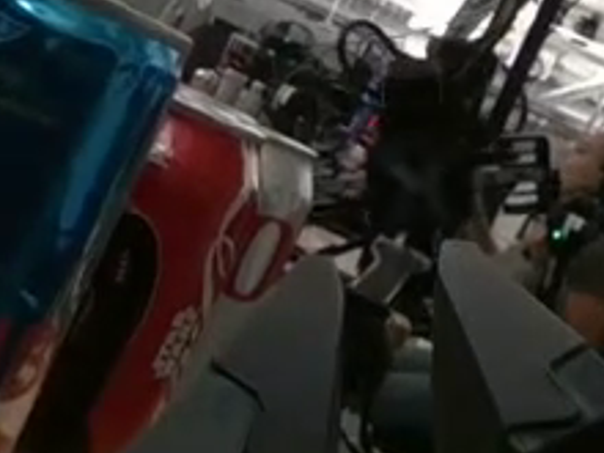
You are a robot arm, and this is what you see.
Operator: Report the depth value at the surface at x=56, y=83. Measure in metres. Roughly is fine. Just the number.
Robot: 0.12
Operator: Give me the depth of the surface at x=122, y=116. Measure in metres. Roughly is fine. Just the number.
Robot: 0.13
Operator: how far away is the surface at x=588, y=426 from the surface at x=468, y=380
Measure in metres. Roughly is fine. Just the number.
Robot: 0.02
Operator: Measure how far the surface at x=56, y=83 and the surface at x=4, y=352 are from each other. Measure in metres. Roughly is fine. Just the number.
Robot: 0.04
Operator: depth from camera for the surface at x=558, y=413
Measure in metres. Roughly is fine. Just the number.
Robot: 0.07
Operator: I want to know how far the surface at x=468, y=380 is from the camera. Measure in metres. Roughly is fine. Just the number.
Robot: 0.08
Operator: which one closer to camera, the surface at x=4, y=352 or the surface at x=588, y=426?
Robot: surface at x=588, y=426
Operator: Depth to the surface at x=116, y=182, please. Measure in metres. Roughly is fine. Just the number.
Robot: 0.14
